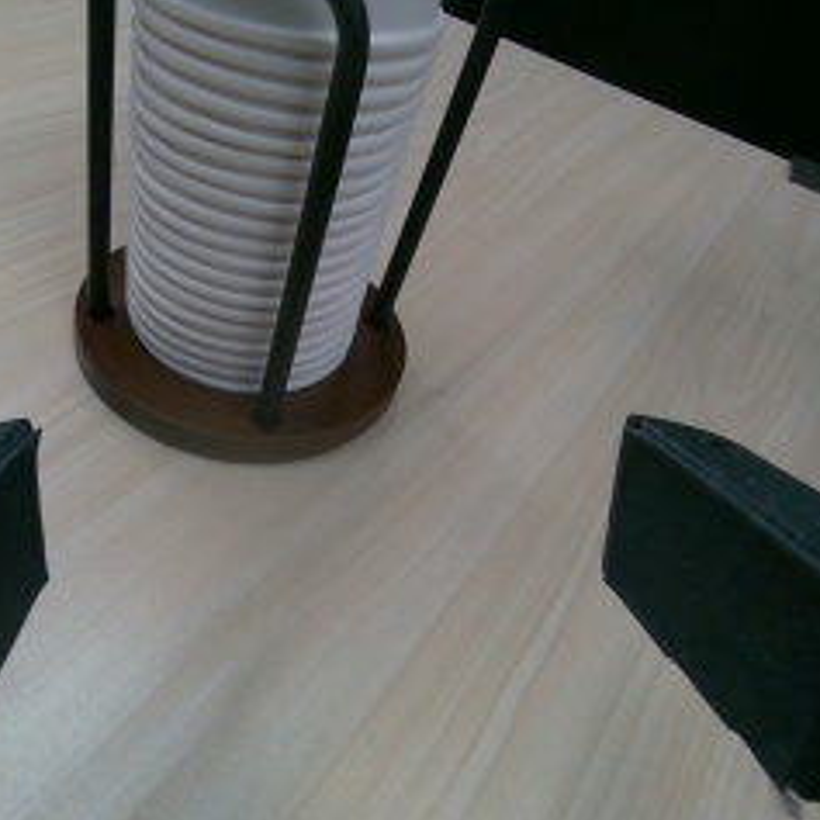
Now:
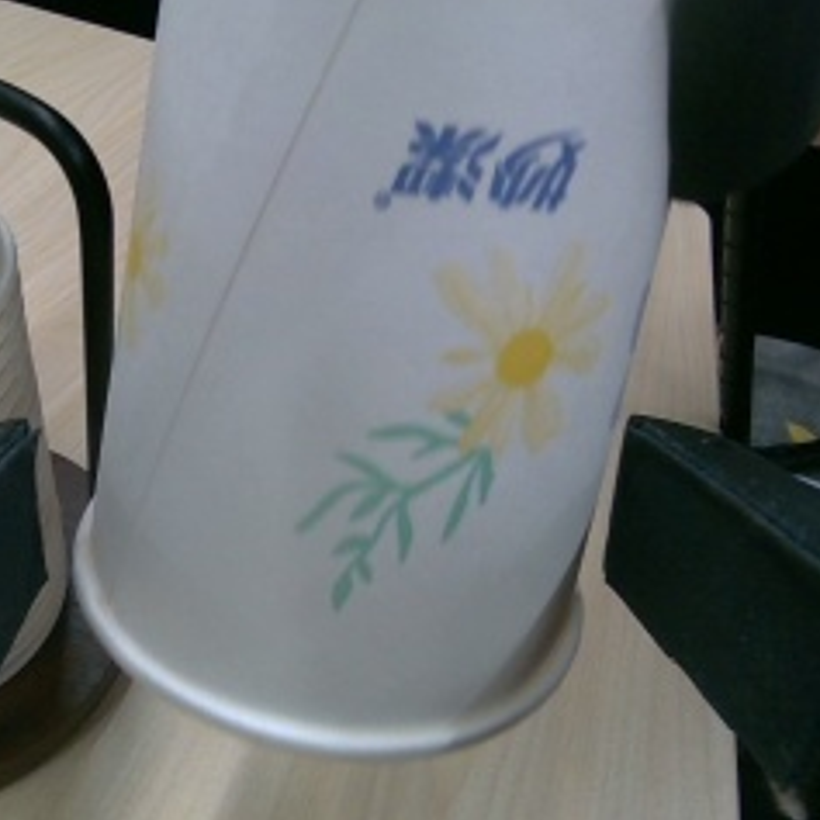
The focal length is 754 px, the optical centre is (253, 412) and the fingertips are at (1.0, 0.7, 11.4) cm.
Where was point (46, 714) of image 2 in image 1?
[350, 407]
